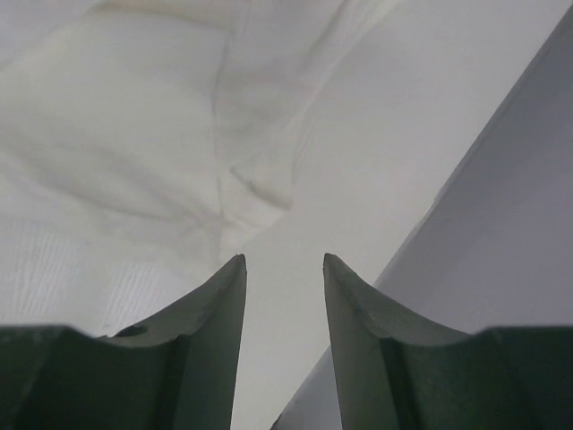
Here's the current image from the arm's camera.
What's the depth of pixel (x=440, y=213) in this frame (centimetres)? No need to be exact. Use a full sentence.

Pixel (x=440, y=213) appears at a camera distance of 33cm.

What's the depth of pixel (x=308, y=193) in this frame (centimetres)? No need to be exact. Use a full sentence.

Pixel (x=308, y=193) appears at a camera distance of 27cm.

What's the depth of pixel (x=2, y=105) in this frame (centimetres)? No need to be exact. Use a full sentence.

Pixel (x=2, y=105) appears at a camera distance of 19cm.

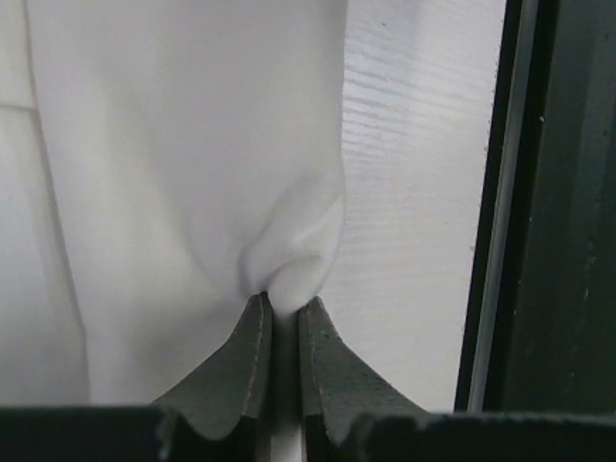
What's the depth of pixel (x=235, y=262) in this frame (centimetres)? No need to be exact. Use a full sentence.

Pixel (x=235, y=262) appears at a camera distance of 16cm.

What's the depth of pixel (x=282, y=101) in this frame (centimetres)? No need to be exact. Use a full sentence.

Pixel (x=282, y=101) appears at a camera distance of 17cm.

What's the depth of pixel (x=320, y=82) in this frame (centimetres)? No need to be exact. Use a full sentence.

Pixel (x=320, y=82) appears at a camera distance of 18cm.

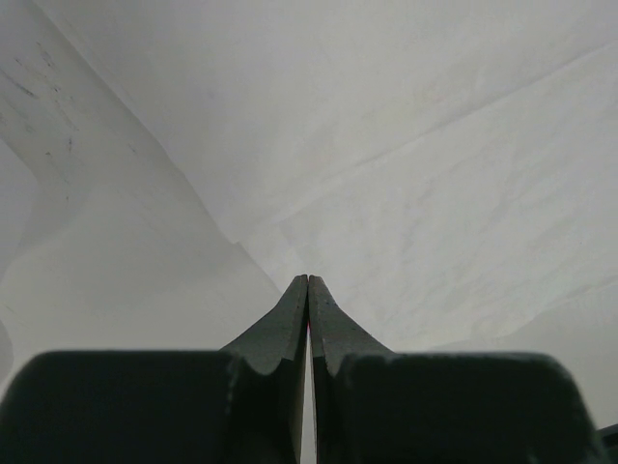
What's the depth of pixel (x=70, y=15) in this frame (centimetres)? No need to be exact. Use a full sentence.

Pixel (x=70, y=15) appears at a camera distance of 16cm.

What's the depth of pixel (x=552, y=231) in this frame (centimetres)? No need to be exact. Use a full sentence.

Pixel (x=552, y=231) appears at a camera distance of 22cm.

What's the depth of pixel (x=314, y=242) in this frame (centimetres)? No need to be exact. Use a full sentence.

Pixel (x=314, y=242) appears at a camera distance of 22cm.

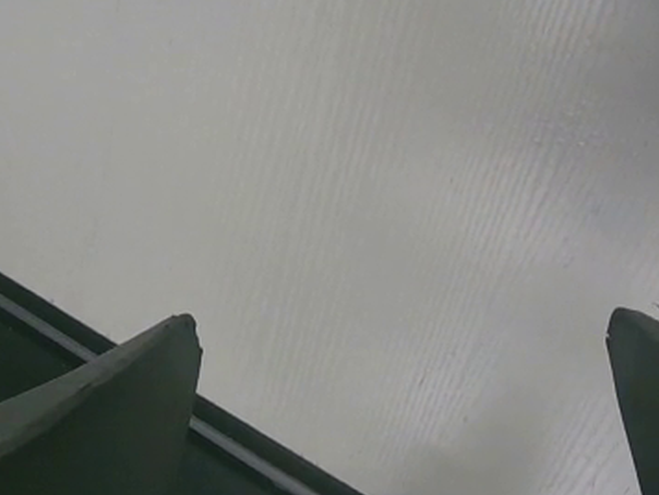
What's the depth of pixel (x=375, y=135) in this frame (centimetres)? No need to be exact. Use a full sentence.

Pixel (x=375, y=135) appears at a camera distance of 31cm.

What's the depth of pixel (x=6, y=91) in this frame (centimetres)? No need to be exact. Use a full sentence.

Pixel (x=6, y=91) appears at a camera distance of 42cm.

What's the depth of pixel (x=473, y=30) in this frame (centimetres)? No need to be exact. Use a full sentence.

Pixel (x=473, y=30) appears at a camera distance of 28cm.

